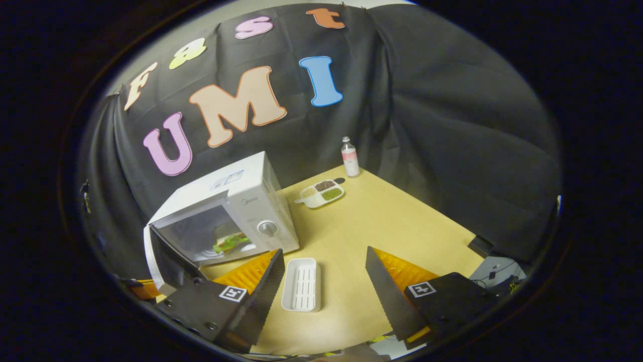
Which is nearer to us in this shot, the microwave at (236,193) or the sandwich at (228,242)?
The microwave.
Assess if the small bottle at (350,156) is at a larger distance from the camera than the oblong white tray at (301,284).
yes
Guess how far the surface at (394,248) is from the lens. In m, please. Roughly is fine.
Maybe 0.34m.
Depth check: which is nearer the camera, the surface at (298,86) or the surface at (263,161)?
The surface at (263,161) is in front.
